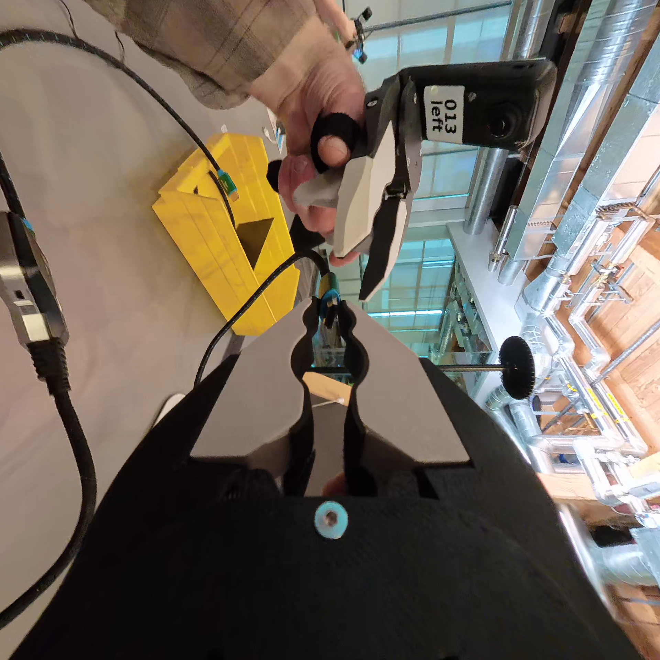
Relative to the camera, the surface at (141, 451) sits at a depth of 6.4 centimetres.
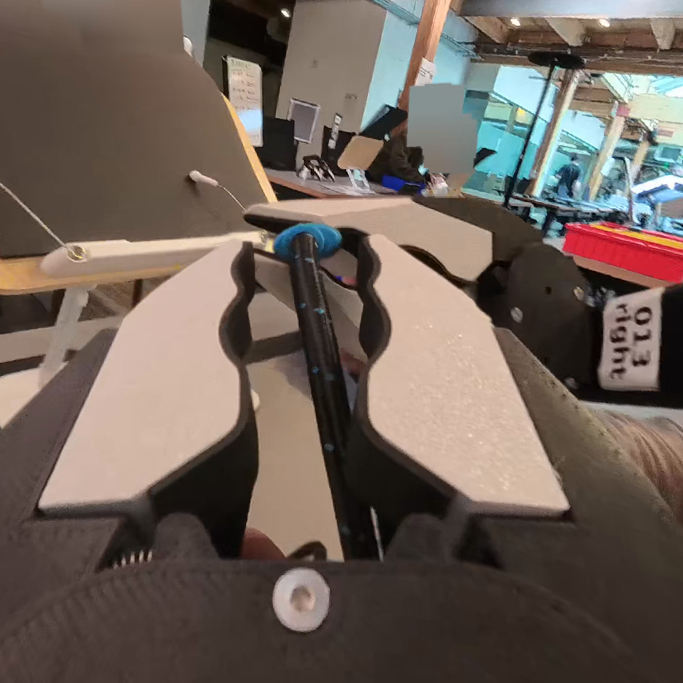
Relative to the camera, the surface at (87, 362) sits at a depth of 8.2 centimetres.
